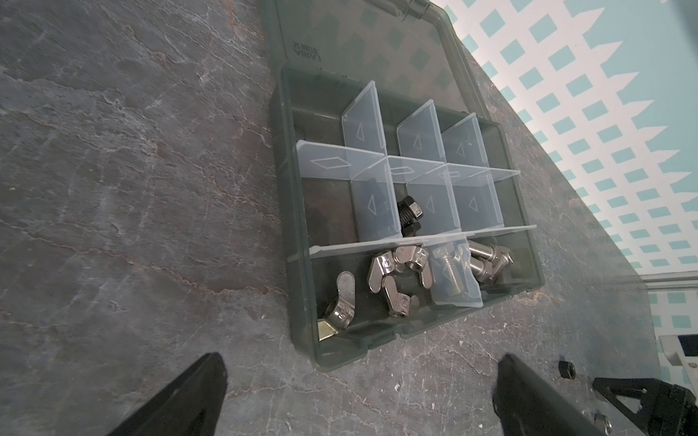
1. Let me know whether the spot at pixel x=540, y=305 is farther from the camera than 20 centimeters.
Yep
